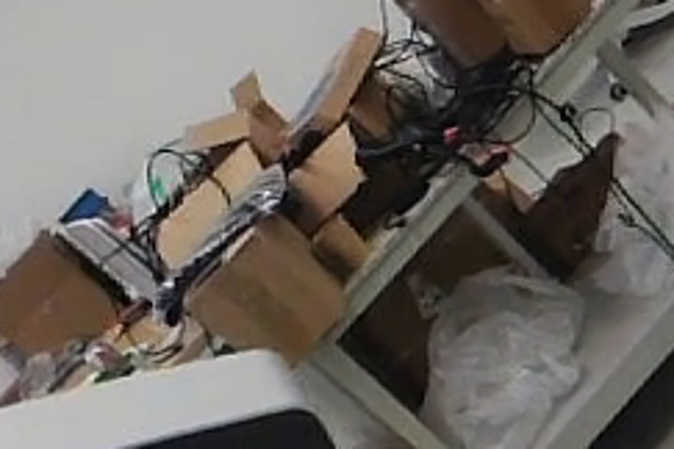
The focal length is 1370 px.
Would you mind estimating how wide the box near (48, 303) is? Tell me briefly.
Answer:
The box near (48, 303): about 0.26 m.
Compute the depth of the box near (48, 303) in camera coordinates. Tell me briefly.
Answer:
I'd estimate 3.20 m.
